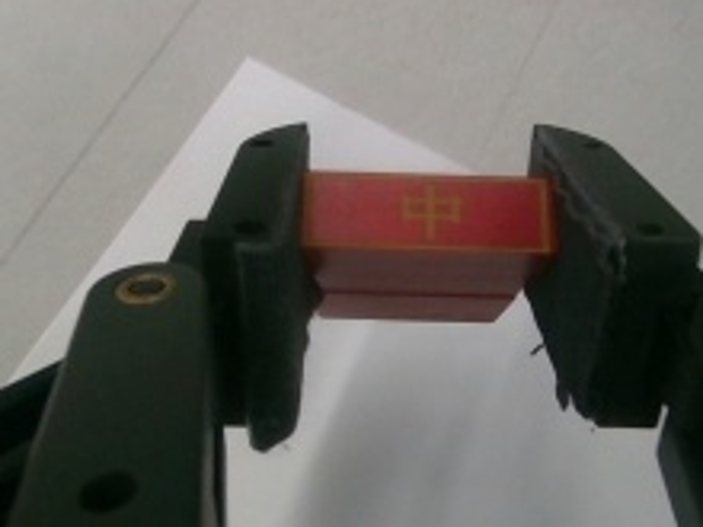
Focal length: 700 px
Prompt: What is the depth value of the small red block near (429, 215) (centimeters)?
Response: 9.9

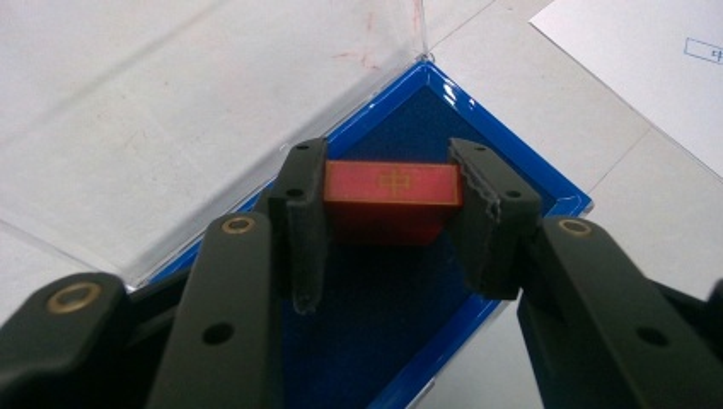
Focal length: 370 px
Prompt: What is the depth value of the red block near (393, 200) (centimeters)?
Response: 9.3

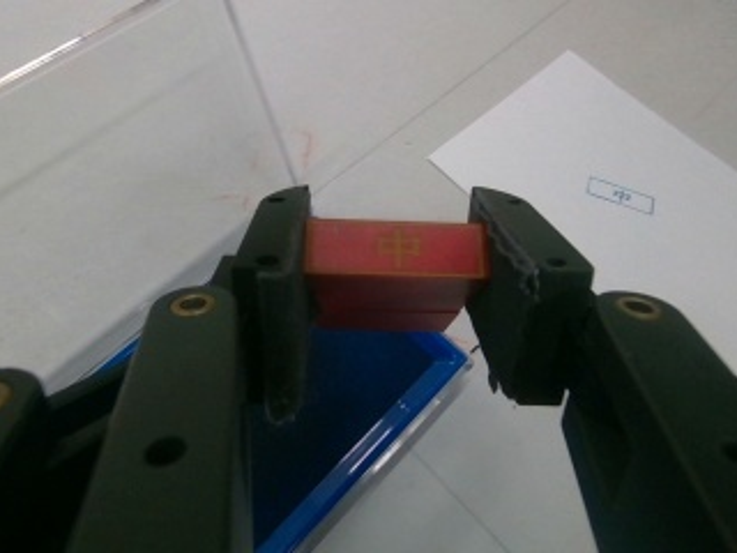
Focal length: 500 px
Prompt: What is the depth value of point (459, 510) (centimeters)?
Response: 16.6

